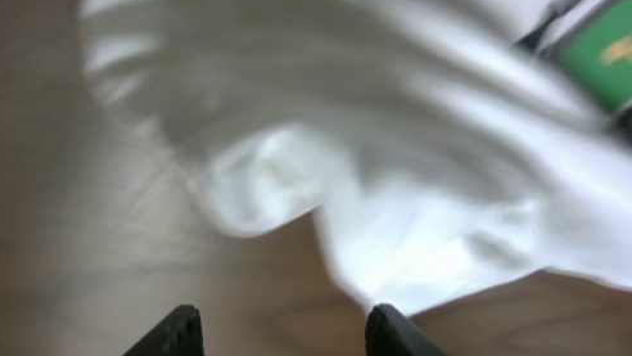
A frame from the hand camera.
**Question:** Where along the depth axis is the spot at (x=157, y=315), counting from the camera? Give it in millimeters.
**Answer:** about 203 mm

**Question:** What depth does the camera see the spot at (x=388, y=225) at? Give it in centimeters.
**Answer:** about 20.9 cm

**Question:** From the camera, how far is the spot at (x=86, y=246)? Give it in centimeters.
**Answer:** about 16.8 cm

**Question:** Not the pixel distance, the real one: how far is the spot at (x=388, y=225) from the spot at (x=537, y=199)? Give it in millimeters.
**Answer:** about 83 mm

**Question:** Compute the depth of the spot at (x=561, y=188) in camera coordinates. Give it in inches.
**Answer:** about 8.8 in

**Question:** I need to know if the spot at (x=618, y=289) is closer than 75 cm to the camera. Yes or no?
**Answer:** yes

